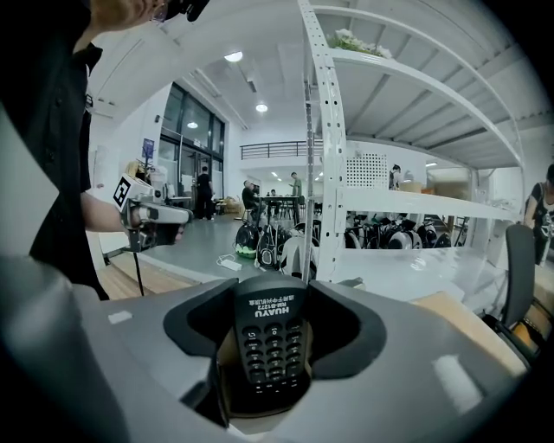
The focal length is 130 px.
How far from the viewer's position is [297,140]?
5.299m

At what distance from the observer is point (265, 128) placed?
18.375 ft

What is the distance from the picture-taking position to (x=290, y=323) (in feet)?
0.279

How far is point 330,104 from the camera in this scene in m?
0.233

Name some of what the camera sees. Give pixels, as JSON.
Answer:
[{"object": "black remote control", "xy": [269, 346]}]

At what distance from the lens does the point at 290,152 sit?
548.4 centimetres

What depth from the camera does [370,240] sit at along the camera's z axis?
1.381 metres

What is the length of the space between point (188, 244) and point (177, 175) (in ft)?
9.100

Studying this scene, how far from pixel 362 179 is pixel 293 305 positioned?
0.652 meters

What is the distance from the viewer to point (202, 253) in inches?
62.84

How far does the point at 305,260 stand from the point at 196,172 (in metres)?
4.931

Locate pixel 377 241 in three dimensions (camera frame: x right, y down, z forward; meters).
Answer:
(1.267, 0.294, 1.357)

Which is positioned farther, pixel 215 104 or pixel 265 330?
pixel 215 104

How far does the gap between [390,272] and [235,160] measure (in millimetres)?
6650

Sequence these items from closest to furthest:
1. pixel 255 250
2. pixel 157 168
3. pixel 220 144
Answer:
pixel 255 250 → pixel 157 168 → pixel 220 144

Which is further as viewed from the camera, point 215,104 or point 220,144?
point 220,144

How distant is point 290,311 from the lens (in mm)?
87

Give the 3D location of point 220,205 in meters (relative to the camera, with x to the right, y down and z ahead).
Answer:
(-2.296, -0.526, 5.295)
